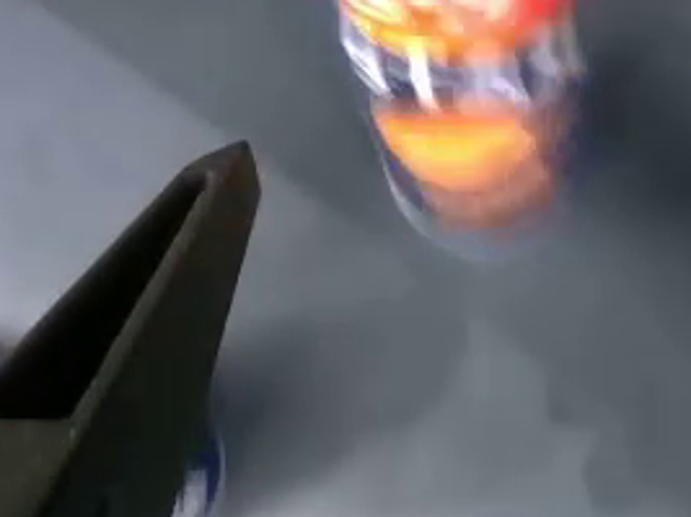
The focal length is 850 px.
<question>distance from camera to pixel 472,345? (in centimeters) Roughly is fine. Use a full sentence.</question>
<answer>In camera coordinates, pixel 472,345 has a depth of 27 cm.</answer>
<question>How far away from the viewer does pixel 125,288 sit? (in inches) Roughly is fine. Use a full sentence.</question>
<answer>Pixel 125,288 is at a depth of 4 in.</answer>
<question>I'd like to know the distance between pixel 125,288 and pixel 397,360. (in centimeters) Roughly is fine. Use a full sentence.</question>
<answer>Measured point to point, pixel 125,288 and pixel 397,360 are 18 cm apart.</answer>
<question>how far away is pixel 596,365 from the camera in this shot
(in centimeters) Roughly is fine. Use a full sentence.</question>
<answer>The z-distance from the camera to pixel 596,365 is 26 cm.</answer>
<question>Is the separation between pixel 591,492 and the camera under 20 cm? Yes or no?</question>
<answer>no</answer>
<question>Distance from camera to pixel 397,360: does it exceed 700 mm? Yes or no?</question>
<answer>no</answer>
